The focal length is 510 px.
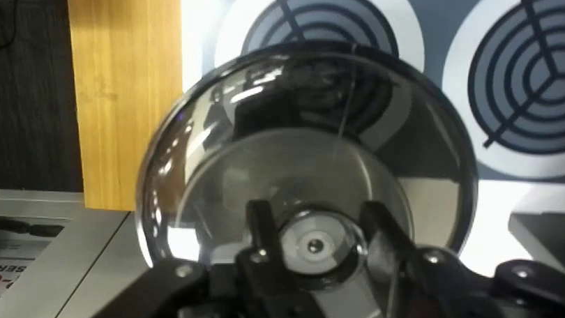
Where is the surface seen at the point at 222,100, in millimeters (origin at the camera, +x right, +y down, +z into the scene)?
(-19, -19, 162)

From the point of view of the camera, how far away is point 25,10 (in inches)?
43.25

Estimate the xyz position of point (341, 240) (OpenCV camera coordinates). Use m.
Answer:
(0.018, 0.025, 0.159)

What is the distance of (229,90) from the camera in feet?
0.53

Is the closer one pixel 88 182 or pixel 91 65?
pixel 91 65

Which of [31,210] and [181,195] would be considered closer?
[181,195]

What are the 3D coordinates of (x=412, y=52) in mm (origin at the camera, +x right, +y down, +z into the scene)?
(70, -58, 292)

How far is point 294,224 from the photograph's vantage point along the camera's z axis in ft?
0.52

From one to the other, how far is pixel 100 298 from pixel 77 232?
10.30 inches

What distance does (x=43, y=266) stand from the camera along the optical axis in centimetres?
90.0

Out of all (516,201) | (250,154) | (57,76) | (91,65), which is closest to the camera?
(250,154)

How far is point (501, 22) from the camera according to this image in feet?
0.94

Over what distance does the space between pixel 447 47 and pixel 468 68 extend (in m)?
0.02

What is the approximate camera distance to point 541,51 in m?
0.29

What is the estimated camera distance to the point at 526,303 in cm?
12.1

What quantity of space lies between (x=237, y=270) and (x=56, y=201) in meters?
1.23

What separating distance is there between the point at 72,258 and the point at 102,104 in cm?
31.7

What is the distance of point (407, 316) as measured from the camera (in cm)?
13.5

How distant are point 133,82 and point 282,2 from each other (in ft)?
1.92

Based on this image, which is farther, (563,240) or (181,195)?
(563,240)

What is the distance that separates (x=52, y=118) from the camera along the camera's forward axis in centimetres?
118.2

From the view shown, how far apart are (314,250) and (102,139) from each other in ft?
2.48

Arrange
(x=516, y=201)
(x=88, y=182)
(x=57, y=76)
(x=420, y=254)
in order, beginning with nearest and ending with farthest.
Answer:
(x=420, y=254), (x=516, y=201), (x=88, y=182), (x=57, y=76)
